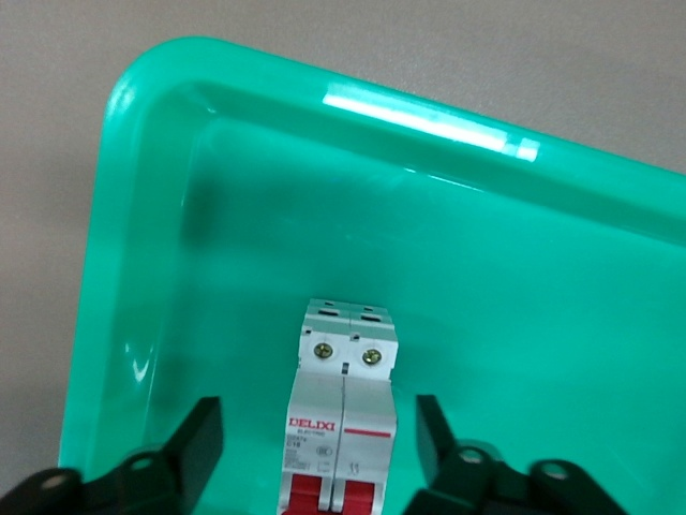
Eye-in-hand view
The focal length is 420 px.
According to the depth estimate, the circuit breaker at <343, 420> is 5.2 inches from the camera.
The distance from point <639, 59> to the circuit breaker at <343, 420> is 7.2 inches.
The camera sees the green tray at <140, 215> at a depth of 6.3 inches.
